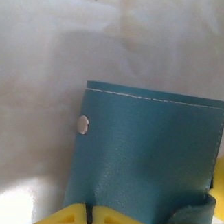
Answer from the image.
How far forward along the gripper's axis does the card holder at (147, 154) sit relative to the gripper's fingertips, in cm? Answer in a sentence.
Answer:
Counting only the direction the gripper points, the card holder at (147, 154) is ahead of the jaw tips by 1.5 centimeters.
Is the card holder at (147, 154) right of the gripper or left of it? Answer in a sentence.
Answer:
To grasp the card holder at (147, 154), the jaws have to slide right.
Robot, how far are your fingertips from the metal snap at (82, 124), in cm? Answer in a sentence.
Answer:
The metal snap at (82, 124) is located 3.3 centimeters from the end effector's fingertips.
